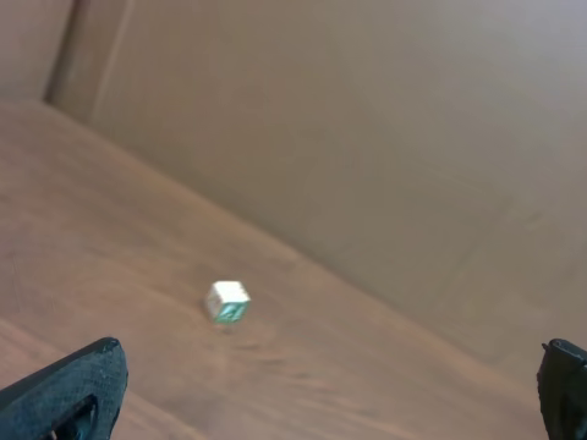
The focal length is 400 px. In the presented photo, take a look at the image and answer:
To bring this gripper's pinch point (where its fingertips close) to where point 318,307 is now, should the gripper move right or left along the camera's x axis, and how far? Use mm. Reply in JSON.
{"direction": "right", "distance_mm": 27}

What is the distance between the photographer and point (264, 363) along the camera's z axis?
39.6cm

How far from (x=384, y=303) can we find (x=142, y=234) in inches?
14.67

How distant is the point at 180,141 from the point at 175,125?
0.03 metres

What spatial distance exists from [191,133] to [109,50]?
18.8cm

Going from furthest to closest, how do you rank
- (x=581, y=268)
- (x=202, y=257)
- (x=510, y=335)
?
(x=510, y=335)
(x=581, y=268)
(x=202, y=257)

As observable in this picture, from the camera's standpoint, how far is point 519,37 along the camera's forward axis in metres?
0.50

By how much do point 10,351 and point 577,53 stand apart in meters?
0.68

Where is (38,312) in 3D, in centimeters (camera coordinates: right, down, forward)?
(-20.2, 7.4, 33.2)

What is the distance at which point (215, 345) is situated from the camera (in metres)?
0.39

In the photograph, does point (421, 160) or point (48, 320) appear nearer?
point (48, 320)

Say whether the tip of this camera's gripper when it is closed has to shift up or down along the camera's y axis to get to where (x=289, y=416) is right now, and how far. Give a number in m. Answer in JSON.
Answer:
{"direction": "down", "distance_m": 0.140}

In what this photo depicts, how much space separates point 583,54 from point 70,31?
2.542ft

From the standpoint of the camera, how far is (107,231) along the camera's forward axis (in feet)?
1.51

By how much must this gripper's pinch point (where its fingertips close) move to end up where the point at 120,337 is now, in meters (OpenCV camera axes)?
(-0.152, 0.065, 0.251)

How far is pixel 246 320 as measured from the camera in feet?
1.44

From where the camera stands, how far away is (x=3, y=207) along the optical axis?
41.8cm

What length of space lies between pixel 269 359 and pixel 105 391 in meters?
0.33

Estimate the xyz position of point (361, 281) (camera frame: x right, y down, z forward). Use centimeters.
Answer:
(11.3, 10.2, 65.2)

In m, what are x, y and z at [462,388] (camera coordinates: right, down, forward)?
(0.232, 0.231, 0.522)

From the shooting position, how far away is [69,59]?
692mm

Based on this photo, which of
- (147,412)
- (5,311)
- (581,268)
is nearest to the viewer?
(147,412)

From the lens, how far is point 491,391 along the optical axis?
54.7cm

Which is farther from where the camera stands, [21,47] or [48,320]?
[21,47]

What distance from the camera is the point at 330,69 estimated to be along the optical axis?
0.58 m

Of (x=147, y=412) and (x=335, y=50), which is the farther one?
(x=335, y=50)

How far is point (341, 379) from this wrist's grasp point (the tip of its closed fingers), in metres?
0.36
